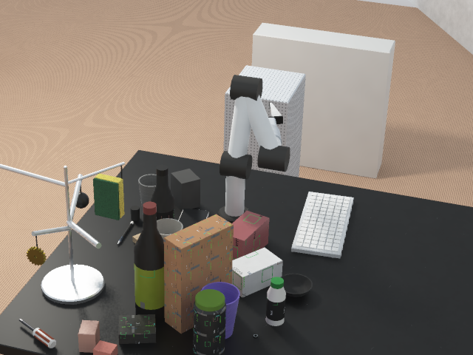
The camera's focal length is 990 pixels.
> What's the as-the-crow-flies distance from the gear at (x=36, y=256) to the block at (x=105, y=348)?
That's roughly 28 cm.
> Find the distance between point (x=211, y=173) and point (x=212, y=156).
178 cm or so.
> Is the gear at (x=36, y=256) more than 100 cm from where the picture was taken? (Y/N)
Y
> Checking: how far is the bottle at (x=276, y=302) from the sponge at (x=109, y=197)?
About 46 cm apart.
